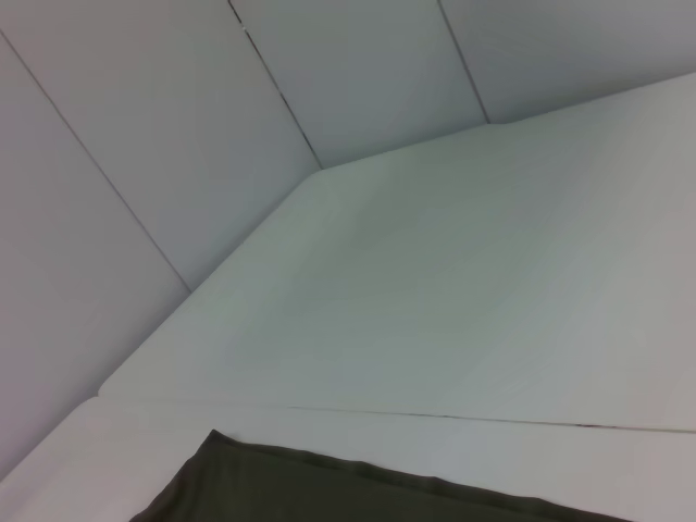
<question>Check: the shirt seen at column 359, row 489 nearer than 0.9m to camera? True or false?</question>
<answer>True</answer>
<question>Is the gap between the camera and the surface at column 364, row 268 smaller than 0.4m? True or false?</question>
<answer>False</answer>
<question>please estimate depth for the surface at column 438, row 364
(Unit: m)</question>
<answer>The surface at column 438, row 364 sits about 0.589m away.</answer>
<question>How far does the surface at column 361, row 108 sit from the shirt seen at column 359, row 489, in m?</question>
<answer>Around 0.782m.</answer>
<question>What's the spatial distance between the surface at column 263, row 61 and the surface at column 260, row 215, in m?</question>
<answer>That's roughly 0.280m.</answer>
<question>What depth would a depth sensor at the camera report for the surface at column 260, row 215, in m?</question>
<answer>The camera is 1.210m from the surface at column 260, row 215.</answer>
